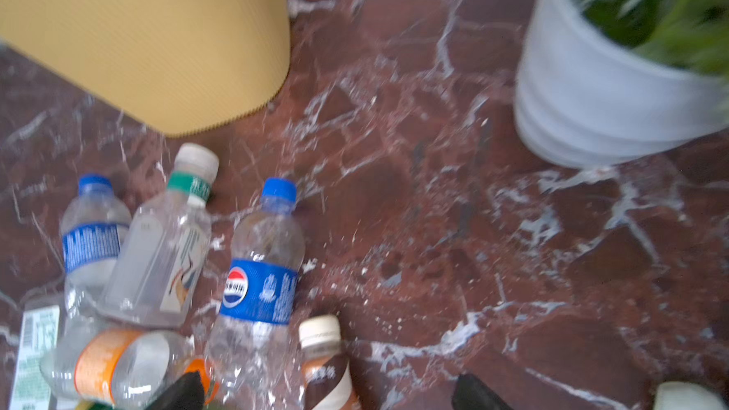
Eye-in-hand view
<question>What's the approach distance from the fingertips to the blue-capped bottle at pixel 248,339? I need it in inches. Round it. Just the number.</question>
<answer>4</answer>
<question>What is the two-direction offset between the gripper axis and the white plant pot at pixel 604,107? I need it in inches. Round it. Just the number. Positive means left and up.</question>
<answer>-6, 3</answer>
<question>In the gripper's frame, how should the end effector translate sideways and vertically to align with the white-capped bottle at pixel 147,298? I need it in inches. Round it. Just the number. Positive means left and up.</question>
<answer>6, -3</answer>
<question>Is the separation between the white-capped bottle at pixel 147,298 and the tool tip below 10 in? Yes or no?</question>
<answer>yes</answer>
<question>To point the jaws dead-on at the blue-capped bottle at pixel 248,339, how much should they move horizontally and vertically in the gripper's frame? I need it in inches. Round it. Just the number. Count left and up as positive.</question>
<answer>2, -3</answer>
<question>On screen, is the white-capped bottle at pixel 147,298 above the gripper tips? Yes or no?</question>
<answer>yes</answer>
